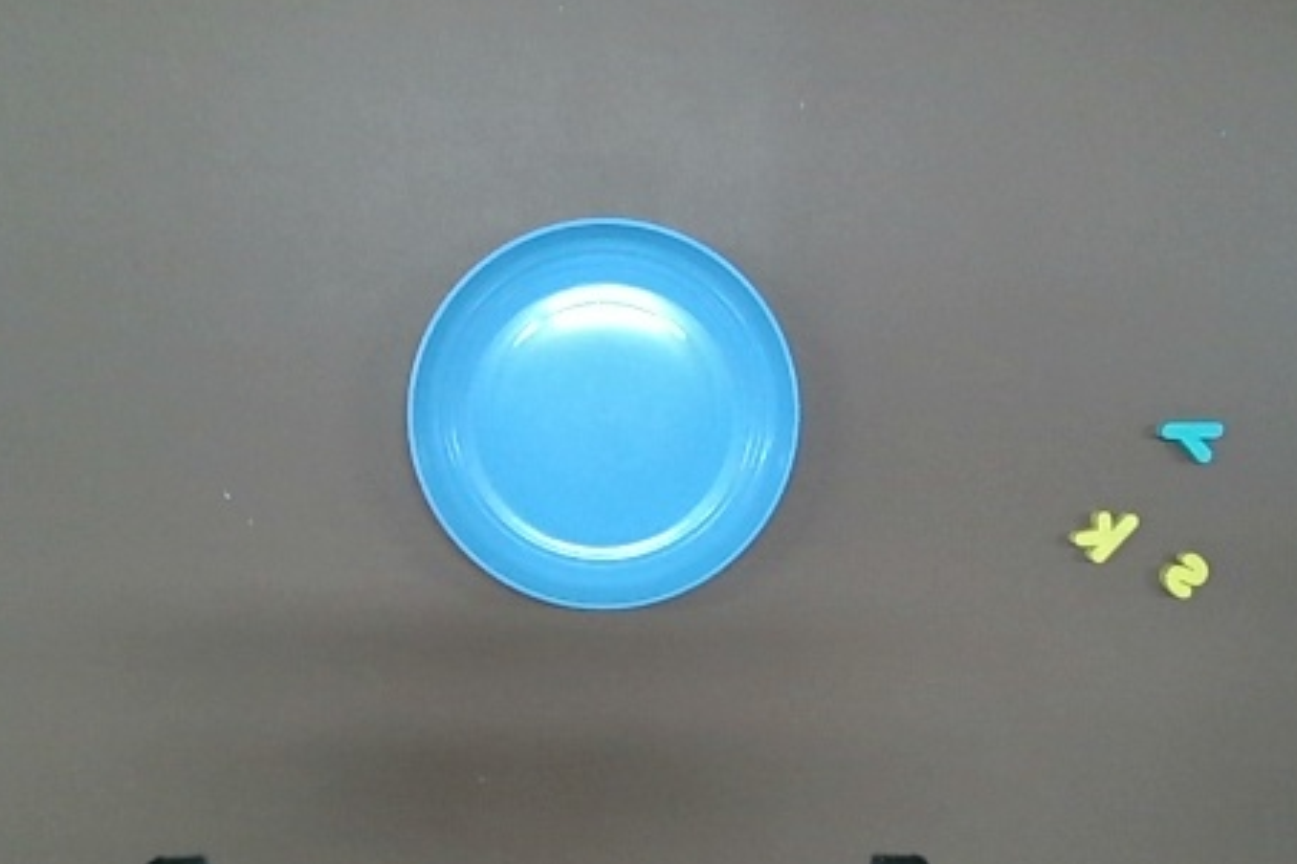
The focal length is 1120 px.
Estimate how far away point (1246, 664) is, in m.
0.622
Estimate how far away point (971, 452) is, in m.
0.601
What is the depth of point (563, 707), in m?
0.599
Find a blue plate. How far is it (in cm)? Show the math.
Pixel: (601, 391)
Edge pixels: (465, 551), (741, 275)
Span in pixels = √((741 − 465)² + (551 − 275)²) = 390 px
Actual span ≈ 19.8 cm
Distance from the camera = focal length × actual span / span in pixels = 1120 × 19.8 / 390 = 56.9 cm
